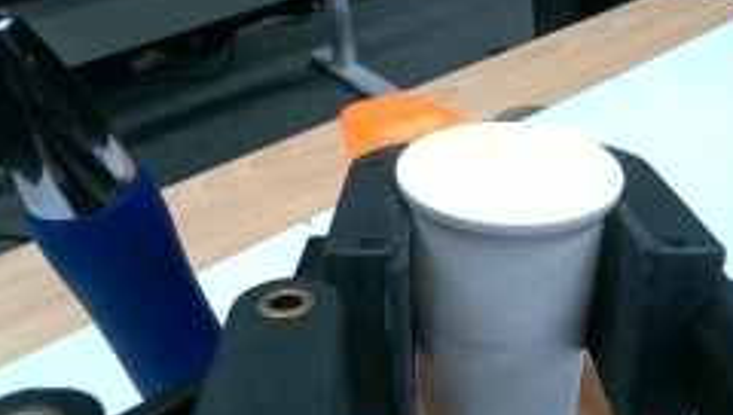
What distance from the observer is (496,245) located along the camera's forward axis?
0.242 feet

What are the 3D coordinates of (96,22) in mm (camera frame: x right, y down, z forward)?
(-578, -399, 1530)

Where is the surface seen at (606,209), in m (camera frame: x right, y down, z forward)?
(0.028, 0.000, 0.075)

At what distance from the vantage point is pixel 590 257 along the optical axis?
3.07 inches

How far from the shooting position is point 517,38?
1.954 metres

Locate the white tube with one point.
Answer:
(502, 324)

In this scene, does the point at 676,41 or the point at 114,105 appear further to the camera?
the point at 114,105

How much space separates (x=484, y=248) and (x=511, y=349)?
0.014 meters

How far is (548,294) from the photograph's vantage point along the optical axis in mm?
77

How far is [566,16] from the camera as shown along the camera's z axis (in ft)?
4.438

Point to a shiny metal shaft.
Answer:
(62, 138)

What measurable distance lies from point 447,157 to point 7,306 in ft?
0.900

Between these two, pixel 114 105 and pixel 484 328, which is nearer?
pixel 484 328

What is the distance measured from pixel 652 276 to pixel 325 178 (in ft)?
0.948

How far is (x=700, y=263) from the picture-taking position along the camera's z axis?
2.65 inches

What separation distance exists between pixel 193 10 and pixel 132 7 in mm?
136

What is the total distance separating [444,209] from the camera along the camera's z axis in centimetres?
7.6

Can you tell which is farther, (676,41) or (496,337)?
(676,41)

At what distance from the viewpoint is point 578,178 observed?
80mm
